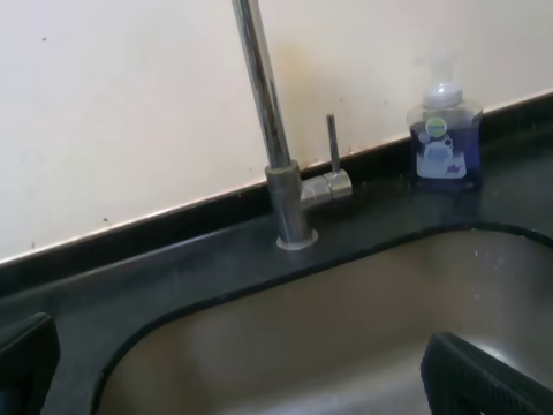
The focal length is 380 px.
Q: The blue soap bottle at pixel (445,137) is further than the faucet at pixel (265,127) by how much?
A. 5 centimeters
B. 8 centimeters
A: B
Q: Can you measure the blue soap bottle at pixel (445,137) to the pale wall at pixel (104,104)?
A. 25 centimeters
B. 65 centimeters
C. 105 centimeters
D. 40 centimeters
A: D
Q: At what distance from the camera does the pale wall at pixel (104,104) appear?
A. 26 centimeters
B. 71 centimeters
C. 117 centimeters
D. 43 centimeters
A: D
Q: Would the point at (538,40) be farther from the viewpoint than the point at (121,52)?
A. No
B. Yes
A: B
